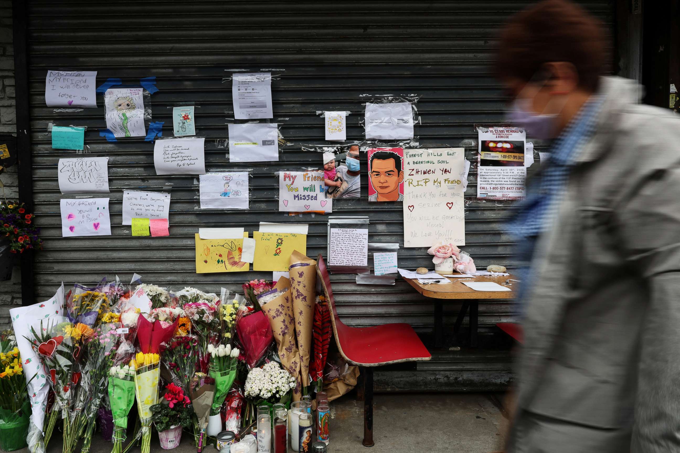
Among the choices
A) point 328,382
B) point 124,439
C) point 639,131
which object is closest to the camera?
point 639,131

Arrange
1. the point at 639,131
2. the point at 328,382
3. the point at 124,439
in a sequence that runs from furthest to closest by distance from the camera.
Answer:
1. the point at 328,382
2. the point at 124,439
3. the point at 639,131

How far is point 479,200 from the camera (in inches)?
165

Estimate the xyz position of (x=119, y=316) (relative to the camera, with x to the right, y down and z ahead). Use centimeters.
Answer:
(-187, 76, 353)

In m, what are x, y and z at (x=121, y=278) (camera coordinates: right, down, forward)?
(-2.22, 0.53, 4.21)

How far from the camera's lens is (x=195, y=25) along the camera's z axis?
409 centimetres

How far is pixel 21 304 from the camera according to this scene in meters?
4.19

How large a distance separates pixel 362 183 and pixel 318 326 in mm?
1468

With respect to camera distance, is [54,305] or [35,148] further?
[35,148]

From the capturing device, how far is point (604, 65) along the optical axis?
1172 mm

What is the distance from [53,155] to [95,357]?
221cm

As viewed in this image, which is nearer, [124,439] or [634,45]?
[124,439]

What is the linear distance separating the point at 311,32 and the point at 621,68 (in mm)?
3117

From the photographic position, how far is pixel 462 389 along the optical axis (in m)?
4.26

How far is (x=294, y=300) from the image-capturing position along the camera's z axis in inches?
139

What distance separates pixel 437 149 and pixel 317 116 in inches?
49.1

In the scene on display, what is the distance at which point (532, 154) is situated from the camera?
4.21m

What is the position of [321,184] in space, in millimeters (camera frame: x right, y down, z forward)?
(-182, -417, 4133)

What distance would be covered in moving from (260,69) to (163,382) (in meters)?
3.01

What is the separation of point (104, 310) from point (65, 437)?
100 centimetres

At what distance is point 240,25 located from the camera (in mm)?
4082

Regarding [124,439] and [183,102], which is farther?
[183,102]

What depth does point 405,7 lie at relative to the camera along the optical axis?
13.4 feet
